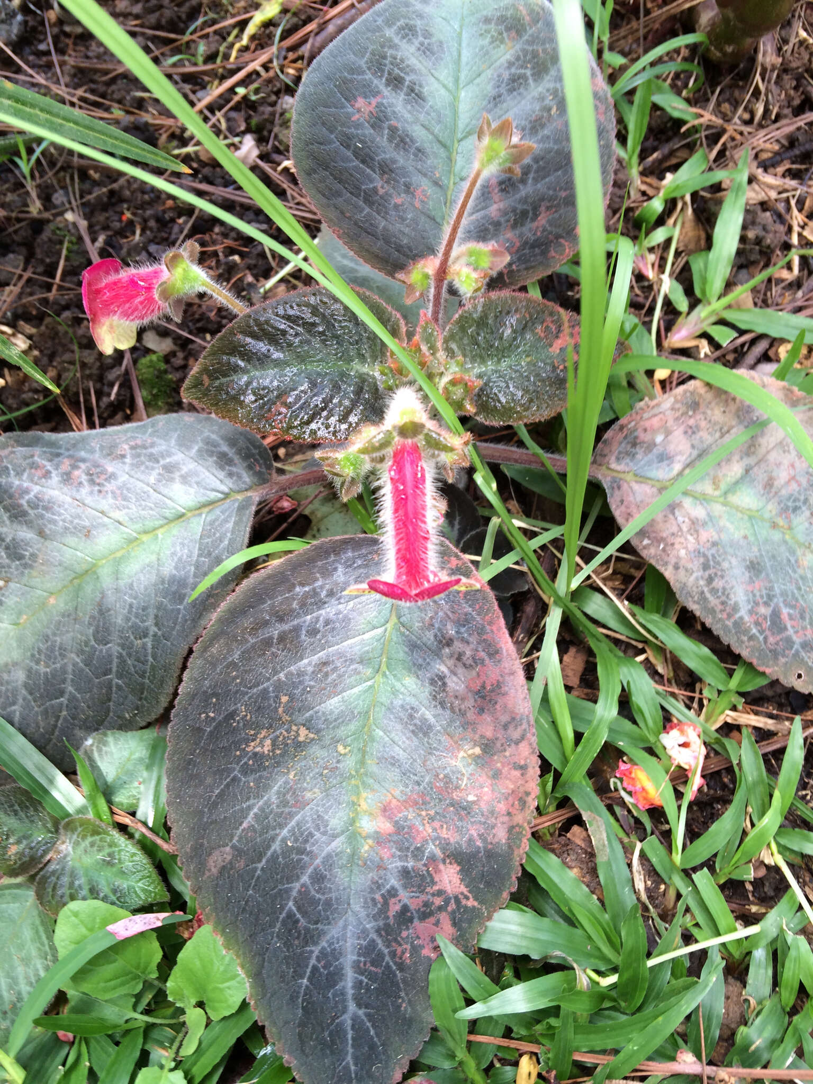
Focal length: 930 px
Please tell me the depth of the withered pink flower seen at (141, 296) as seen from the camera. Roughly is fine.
~0.17 m.
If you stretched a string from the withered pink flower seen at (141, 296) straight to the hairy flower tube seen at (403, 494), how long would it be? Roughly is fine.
~0.07 m.
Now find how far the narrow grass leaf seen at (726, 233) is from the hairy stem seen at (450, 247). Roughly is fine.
~0.09 m.
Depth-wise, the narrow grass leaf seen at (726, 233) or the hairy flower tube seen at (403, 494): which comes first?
The hairy flower tube.
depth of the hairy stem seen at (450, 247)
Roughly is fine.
~0.17 m.
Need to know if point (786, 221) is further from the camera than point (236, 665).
Yes.
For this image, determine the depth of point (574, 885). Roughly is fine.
~0.18 m.
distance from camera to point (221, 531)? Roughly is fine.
~0.18 m.
